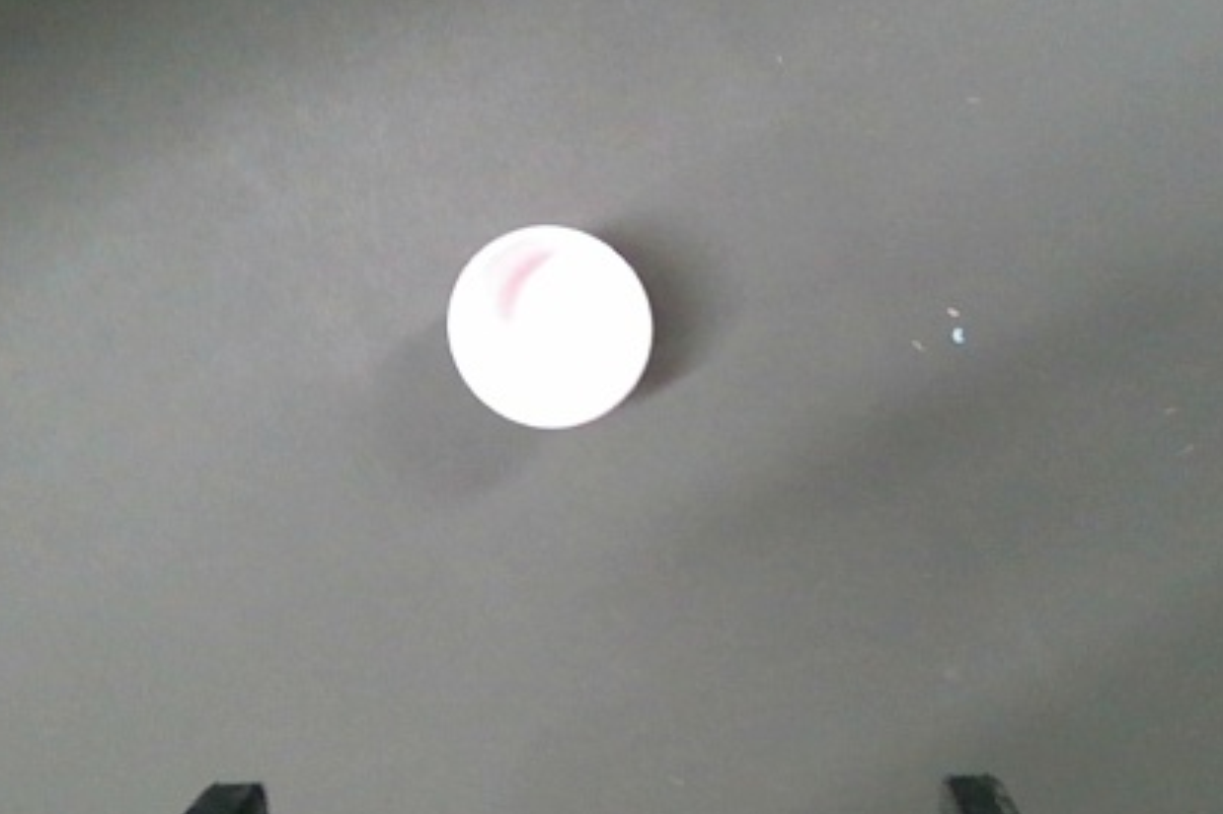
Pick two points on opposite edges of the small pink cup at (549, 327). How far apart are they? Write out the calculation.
True size ~ 8.1 cm
Opposite edges: (476, 254), (623, 401)
Apparent size = sqrt((623 - 476)**2 + (401 - 254)**2) = 208 px
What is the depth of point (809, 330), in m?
0.529
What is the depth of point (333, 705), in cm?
54.9
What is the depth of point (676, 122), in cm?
50.8
